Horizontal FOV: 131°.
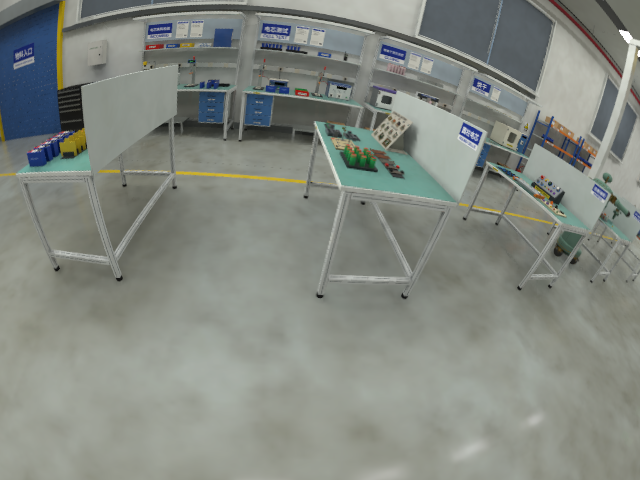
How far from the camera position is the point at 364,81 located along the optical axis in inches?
167.75

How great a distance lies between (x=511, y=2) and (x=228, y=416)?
7252mm

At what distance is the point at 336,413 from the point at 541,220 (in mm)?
5026

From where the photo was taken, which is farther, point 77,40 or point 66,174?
point 77,40

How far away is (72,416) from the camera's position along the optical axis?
0.772 meters

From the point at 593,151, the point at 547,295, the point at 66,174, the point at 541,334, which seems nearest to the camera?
the point at 66,174

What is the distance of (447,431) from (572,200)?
2683mm

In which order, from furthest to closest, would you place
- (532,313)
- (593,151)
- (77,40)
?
(593,151) > (77,40) > (532,313)

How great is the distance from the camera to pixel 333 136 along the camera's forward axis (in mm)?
1993

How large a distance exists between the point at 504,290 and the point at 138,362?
9.371 feet

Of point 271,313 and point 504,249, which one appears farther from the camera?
point 504,249

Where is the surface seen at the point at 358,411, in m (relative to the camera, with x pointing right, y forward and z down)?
(0.191, 1.197, 0.852)

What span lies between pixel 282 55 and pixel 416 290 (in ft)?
13.474

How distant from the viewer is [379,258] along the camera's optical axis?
7.334 feet

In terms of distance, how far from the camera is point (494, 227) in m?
3.210

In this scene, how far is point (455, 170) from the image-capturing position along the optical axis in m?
1.470

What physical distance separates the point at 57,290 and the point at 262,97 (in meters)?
3.489

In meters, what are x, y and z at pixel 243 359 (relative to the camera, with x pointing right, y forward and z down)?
(-0.400, 1.330, 0.625)

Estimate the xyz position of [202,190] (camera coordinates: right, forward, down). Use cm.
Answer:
(-118.9, 262.2, -50.1)

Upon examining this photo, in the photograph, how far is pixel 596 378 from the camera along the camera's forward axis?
136.1 centimetres

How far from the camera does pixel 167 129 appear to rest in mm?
4135

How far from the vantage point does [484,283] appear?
2204mm
